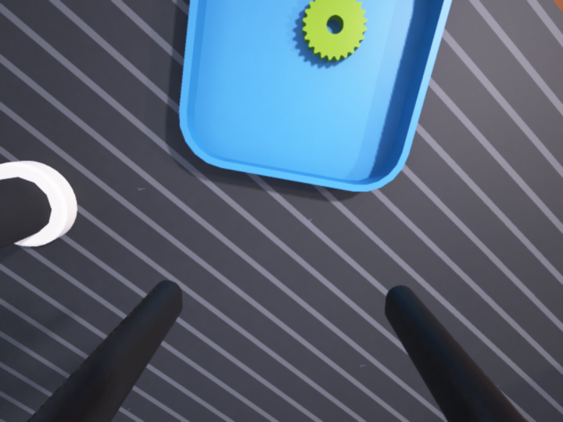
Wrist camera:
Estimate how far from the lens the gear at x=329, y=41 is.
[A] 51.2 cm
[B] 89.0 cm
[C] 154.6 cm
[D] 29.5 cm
D
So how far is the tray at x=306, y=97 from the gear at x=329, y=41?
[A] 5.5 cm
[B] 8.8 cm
A
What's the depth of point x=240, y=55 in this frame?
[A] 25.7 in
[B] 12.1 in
B
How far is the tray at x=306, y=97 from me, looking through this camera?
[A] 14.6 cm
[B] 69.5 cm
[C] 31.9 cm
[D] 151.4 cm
C
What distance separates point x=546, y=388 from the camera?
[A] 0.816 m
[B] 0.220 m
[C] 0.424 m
C
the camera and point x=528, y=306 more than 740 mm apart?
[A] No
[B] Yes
A
